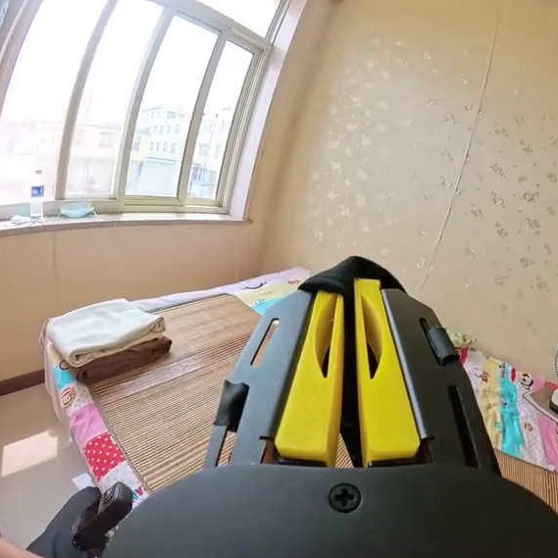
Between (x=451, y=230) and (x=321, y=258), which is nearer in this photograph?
(x=451, y=230)

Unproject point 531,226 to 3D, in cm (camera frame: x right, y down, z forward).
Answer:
(126.4, -29.1, 98.3)

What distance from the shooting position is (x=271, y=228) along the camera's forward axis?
2198 millimetres

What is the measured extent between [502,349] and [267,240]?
1858mm

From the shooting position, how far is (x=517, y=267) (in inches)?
41.77

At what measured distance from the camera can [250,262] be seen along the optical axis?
2.182 metres

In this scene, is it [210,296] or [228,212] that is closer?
[210,296]

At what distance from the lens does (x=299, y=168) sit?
1.945 m

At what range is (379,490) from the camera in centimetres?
4.1

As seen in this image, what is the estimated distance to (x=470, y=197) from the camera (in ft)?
3.907

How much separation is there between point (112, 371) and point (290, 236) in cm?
157.9

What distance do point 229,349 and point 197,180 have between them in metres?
1.329

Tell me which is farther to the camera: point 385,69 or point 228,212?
point 228,212

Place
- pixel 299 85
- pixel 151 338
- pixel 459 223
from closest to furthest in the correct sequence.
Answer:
pixel 151 338 → pixel 459 223 → pixel 299 85

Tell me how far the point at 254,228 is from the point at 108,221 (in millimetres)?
1076

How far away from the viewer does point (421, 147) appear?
1.338 metres

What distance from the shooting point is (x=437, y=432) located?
5.3 centimetres

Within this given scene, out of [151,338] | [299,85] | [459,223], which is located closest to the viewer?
[151,338]

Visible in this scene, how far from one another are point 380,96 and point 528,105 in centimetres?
91.2

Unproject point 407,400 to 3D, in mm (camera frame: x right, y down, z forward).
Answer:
(33, 33, 63)

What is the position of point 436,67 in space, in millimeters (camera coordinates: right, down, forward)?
(863, -1301, 1165)

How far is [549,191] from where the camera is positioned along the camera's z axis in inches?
34.80

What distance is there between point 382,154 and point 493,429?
1577mm
